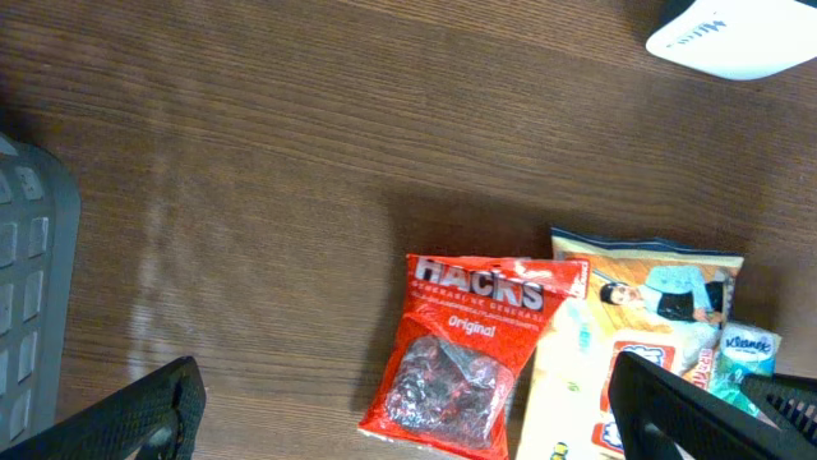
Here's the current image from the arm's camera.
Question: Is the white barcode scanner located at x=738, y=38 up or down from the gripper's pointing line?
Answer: Up.

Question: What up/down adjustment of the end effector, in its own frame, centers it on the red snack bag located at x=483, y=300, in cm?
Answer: 9.1 centimeters down.

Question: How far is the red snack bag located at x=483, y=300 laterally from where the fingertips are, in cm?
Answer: 4.9 centimeters right.

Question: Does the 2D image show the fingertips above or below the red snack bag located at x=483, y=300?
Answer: Below.

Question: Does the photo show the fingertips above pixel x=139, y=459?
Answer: Yes.

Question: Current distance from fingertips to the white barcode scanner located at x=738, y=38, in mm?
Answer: 291 millimeters.

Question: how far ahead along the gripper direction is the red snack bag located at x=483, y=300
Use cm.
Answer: 15.6 centimeters.

